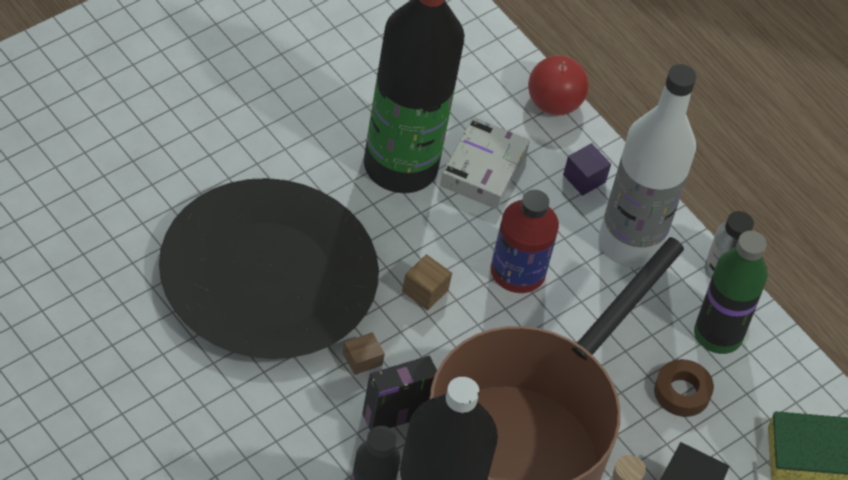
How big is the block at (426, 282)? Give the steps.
Physical span ≈ 4.9 cm
Edge pixels: (414, 299), (440, 264)
Span in the image = √((440 − 414)² + (299 − 264)²) = 44 px
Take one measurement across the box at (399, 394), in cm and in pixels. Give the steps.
Physical span ≈ 7.6 cm
Edge pixels: (364, 405), (431, 385)
Span in the image = √((431 − 364)² + (405 − 385)²) = 70 px
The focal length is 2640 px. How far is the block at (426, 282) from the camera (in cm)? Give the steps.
Depth = focal length × physical span / span in the image = 2640 × 4.9 / 44 = 294.0 cm
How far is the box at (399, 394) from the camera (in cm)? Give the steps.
Depth = focal length × physical span / span in the image = 2640 × 7.6 / 70 = 286.6 cm
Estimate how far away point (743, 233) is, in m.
2.83
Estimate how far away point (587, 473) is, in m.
2.71
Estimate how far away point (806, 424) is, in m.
2.87
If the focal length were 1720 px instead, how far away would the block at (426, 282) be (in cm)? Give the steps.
Depth = focal length × physical span / span in the image = 1720 × 4.9 / 44 = 191.5 cm
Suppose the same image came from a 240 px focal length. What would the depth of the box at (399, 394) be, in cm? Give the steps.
Depth = focal length × physical span / span in the image = 240 × 7.6 / 70 = 26.1 cm
